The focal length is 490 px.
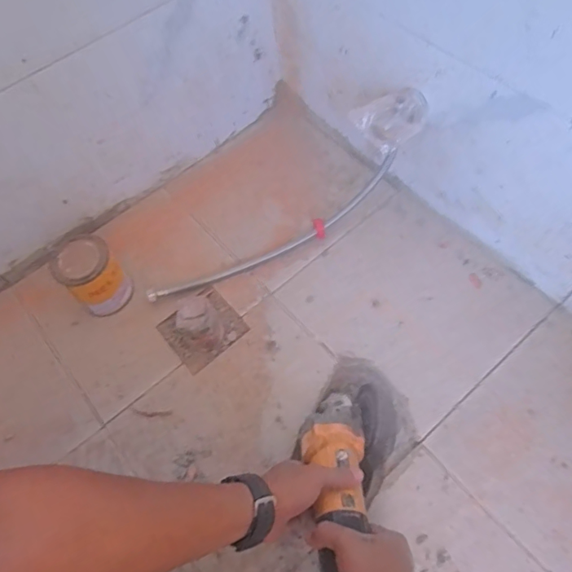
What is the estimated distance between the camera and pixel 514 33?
1.617ft

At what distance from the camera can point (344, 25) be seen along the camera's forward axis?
2.270 feet

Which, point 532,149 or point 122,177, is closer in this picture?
point 532,149

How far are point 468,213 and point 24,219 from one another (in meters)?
0.665

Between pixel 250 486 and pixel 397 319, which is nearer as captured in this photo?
pixel 250 486

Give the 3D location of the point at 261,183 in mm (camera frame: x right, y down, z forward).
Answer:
(-43, -175, 845)

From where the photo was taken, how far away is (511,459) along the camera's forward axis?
1.996 ft

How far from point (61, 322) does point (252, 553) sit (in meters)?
0.444

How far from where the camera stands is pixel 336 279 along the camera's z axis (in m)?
0.757

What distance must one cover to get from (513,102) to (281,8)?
0.409m

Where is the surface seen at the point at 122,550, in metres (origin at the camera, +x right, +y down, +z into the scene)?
(-0.121, 0.196, 0.364)

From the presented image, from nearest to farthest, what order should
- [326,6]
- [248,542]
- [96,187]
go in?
[248,542] → [326,6] → [96,187]

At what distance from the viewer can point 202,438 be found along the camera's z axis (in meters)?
0.652

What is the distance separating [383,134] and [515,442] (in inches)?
16.93

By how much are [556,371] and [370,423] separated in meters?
0.263

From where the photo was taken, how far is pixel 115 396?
0.693 meters

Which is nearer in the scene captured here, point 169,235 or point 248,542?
point 248,542

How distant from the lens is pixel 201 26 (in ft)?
2.357

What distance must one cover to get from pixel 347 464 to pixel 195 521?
212 millimetres

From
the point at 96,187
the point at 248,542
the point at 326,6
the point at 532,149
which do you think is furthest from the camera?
the point at 96,187

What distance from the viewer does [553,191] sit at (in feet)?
1.919

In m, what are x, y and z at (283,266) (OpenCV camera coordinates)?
(-0.004, -0.031, 0.775)

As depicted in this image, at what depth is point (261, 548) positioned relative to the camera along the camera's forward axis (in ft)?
1.926
